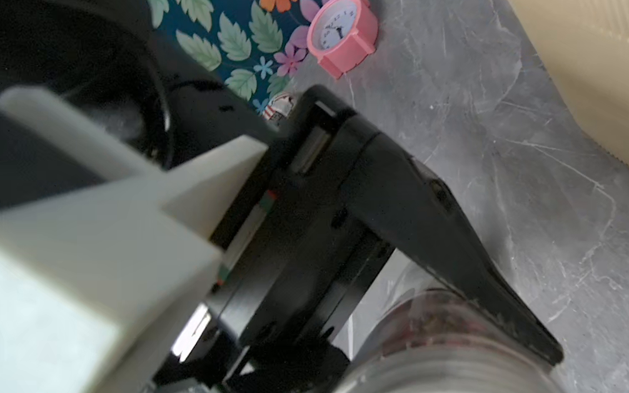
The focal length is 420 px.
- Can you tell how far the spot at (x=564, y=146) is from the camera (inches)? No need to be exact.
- 15 inches
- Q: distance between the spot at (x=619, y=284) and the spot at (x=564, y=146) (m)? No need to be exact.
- 0.14 meters
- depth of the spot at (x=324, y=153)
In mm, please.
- 130 millimeters
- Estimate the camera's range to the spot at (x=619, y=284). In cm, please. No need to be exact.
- 30 centimeters
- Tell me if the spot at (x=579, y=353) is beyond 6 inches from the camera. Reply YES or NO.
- YES
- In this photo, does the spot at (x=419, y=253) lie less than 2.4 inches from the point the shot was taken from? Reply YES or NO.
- NO
